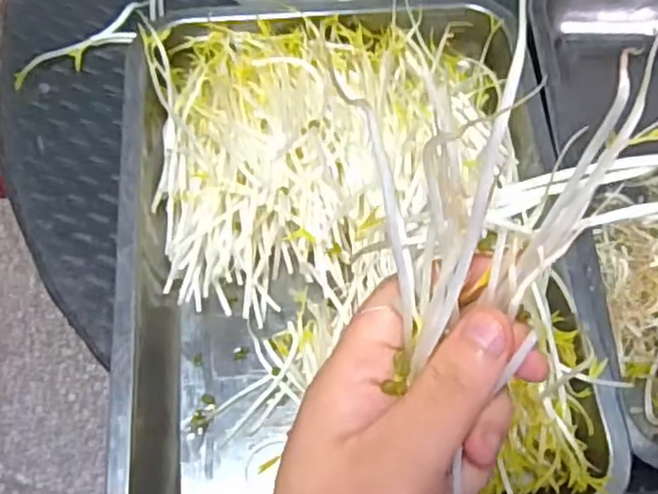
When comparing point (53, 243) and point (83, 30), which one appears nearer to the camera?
point (53, 243)

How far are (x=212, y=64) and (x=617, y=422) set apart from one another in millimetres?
320

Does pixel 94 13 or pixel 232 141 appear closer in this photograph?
pixel 232 141

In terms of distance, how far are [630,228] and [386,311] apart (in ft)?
0.886

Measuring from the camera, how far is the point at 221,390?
402mm

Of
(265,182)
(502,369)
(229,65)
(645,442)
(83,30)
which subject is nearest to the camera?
(502,369)

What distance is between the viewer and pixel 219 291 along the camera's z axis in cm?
42.2

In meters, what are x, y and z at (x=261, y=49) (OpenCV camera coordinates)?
(-0.041, -0.123, 0.441)

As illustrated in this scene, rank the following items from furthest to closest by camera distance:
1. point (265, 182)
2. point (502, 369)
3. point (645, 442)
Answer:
point (265, 182), point (645, 442), point (502, 369)

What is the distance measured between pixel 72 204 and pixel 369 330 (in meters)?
0.304

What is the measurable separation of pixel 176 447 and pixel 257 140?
17.7 cm

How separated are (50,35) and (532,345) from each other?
44.7cm

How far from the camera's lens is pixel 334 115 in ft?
1.354

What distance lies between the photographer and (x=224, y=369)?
1.339 ft

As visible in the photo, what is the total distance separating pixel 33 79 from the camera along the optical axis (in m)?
0.503

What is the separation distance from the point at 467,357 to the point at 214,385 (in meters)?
0.219

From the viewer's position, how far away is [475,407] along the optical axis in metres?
0.217

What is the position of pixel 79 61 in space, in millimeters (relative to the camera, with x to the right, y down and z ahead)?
(-175, -130, 510)

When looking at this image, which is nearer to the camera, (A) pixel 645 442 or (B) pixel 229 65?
(A) pixel 645 442

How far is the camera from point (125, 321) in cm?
38.0

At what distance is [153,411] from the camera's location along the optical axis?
37.4cm

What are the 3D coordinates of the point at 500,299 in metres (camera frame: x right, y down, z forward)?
(0.058, 0.018, 0.228)

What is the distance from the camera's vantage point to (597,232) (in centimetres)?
44.4
